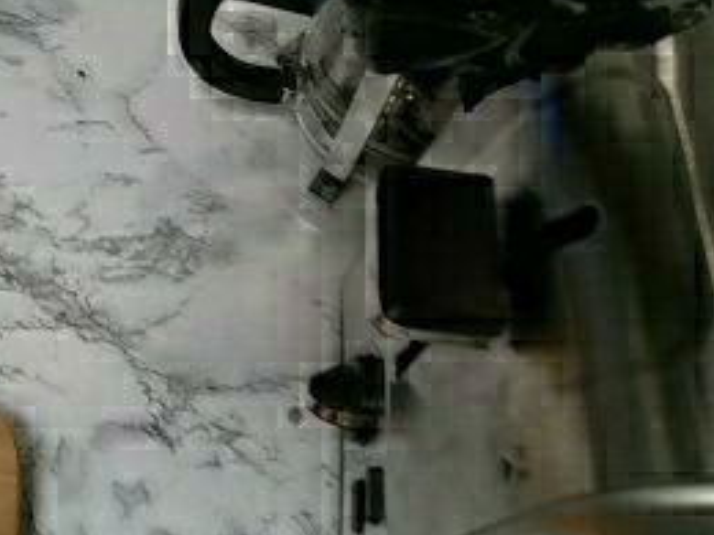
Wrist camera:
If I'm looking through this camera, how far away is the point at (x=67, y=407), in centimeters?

29.0 cm

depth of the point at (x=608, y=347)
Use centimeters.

16.1 cm

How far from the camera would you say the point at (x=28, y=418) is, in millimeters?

285 mm

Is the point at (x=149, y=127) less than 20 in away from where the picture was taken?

yes

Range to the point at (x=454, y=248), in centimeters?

17.3 cm

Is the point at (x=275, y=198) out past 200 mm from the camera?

yes

